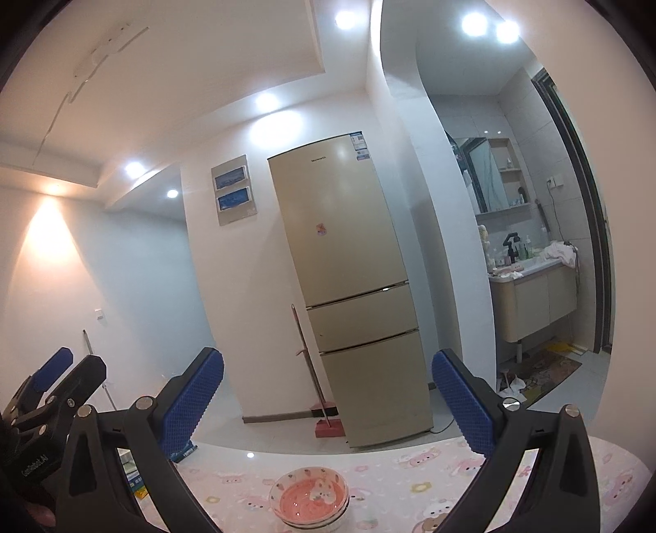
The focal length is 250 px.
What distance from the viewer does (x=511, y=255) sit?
1.508 metres

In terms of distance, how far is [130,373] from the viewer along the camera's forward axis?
184.3cm

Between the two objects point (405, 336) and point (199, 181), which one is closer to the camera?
point (405, 336)

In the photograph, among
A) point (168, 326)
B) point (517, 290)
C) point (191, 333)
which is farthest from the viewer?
point (191, 333)

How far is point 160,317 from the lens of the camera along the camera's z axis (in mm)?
2556

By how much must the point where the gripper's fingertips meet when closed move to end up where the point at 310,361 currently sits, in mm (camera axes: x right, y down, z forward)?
(-109, 482, 1342)

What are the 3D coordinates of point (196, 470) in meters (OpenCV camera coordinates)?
(-0.325, 0.479, 0.419)

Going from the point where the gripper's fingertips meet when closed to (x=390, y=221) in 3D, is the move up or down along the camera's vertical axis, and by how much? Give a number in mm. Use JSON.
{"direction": "up", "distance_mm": 302}

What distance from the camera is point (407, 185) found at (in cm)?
153.4

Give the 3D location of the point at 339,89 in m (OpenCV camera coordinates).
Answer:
(0.088, -1.458, 1.572)

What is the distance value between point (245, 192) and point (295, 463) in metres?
1.734

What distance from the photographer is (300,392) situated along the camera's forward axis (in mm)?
1741

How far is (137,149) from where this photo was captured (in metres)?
1.474

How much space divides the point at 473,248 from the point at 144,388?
314.9 cm

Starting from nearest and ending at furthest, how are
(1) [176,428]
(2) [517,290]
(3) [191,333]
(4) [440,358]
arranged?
(1) [176,428] < (4) [440,358] < (2) [517,290] < (3) [191,333]

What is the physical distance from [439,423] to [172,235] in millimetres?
3755

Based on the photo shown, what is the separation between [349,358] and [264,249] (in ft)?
3.173

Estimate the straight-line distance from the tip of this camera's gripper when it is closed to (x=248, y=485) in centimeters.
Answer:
50.2

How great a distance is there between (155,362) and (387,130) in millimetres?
3195

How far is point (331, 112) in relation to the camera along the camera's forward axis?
1637 mm

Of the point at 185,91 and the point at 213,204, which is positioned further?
the point at 213,204

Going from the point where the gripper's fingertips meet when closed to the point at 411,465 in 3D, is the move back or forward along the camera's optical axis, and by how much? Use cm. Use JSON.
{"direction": "forward", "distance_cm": 23.2}

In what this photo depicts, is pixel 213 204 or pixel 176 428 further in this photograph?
pixel 213 204

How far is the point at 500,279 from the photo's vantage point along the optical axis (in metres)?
1.197

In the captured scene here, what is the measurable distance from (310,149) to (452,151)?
79.6 centimetres

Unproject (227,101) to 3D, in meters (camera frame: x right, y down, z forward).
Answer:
(-0.738, -1.282, 1.411)

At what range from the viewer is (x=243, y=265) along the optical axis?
1751 millimetres
